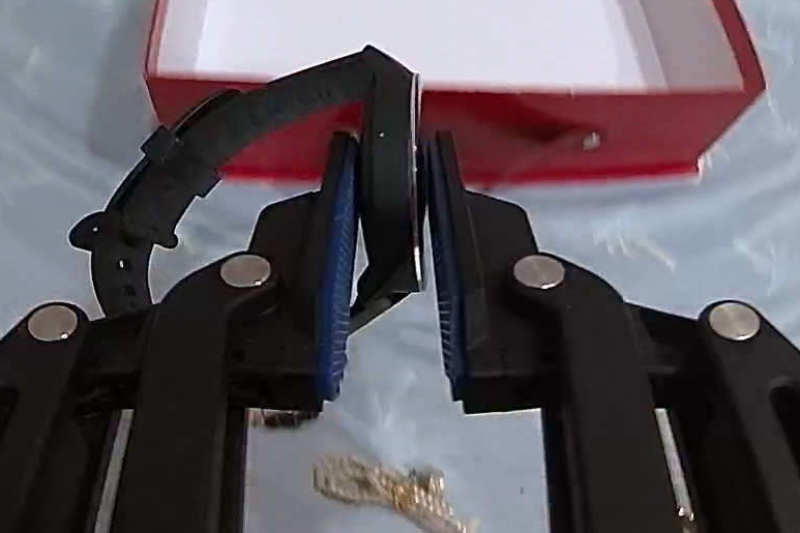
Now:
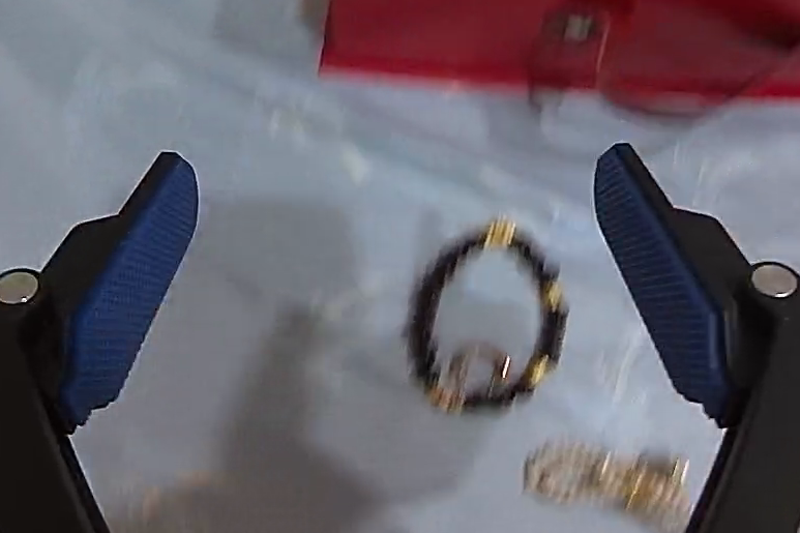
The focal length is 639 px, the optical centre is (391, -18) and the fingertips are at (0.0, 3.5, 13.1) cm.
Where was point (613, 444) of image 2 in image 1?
[383, 460]
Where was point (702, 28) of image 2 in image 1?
[464, 131]
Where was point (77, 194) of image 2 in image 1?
out of view
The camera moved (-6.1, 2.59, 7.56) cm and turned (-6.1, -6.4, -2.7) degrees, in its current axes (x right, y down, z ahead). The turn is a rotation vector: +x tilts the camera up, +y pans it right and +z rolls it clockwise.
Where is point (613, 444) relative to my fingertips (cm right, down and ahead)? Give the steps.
Match in image 1: (383, 460)
Lens distortion: too large to triangulate
Estimated depth ≈ 16.5 cm
Right of the camera ≈ 7.5 cm
Down from the camera ≈ 15.7 cm
Offset = (right, down, depth) − fingertips = (7.5, 15.7, 16.5) − (0.0, 3.5, 13.1) = (7.5, 12.2, 3.4) cm
Between the fingers? no
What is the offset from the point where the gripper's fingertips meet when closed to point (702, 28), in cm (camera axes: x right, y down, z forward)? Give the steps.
Match in image 1: (464, 131)
Lens distortion: too large to triangulate
Estimated depth ≈ 23.2 cm
Right of the camera ≈ 12.4 cm
Down from the camera ≈ 1.8 cm
Offset = (right, down, depth) − fingertips = (12.4, 1.8, 23.2) − (0.0, 3.5, 13.1) = (12.4, -1.7, 10.1) cm
Between the fingers? no
